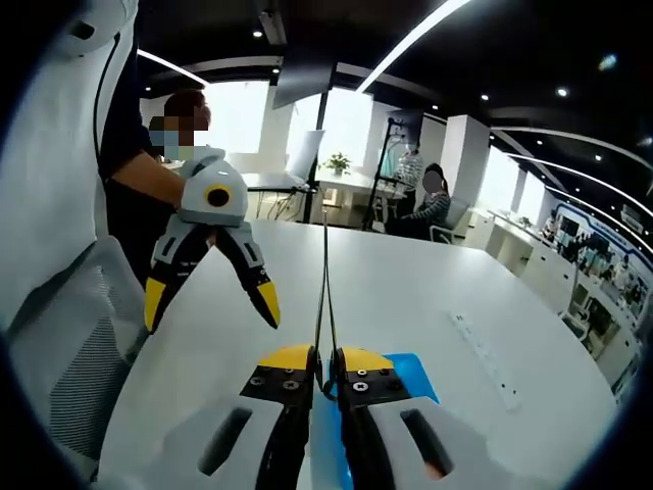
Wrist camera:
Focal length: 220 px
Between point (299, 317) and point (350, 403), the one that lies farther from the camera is point (299, 317).
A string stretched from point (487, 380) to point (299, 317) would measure 363 mm.
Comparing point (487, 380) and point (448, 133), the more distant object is point (448, 133).
